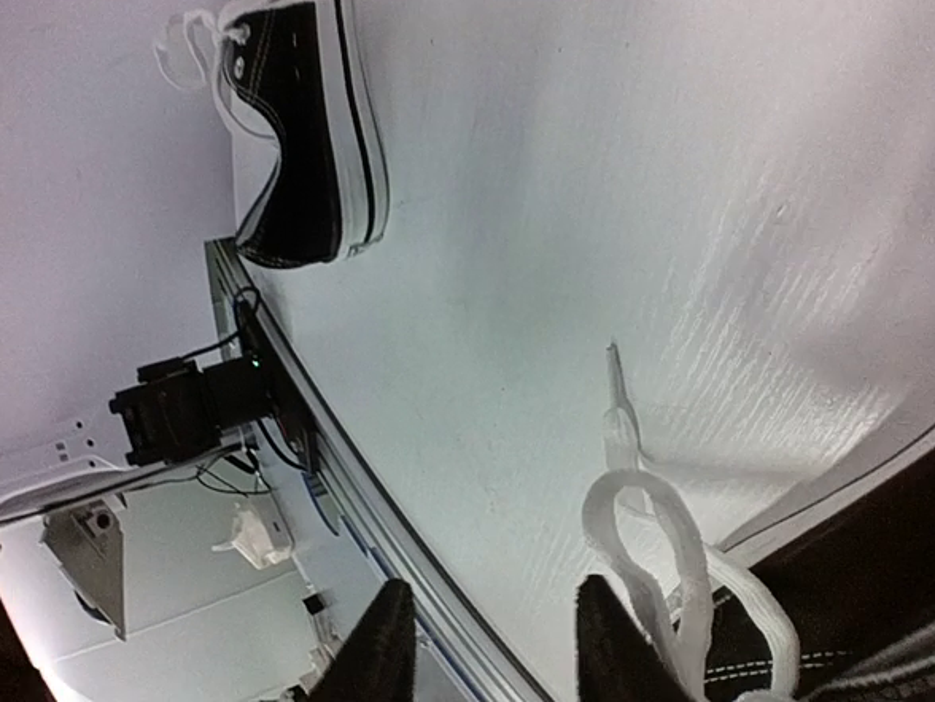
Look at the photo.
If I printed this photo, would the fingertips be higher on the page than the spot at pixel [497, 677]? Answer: Yes.
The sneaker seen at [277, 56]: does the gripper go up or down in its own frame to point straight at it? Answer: Move the gripper up.
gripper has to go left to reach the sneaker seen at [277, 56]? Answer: yes
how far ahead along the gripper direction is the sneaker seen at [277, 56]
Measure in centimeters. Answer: About 19.0 centimeters, forward only.
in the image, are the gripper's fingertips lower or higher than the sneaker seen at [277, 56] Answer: In the image, the gripper's fingertips appear lower than the sneaker seen at [277, 56].
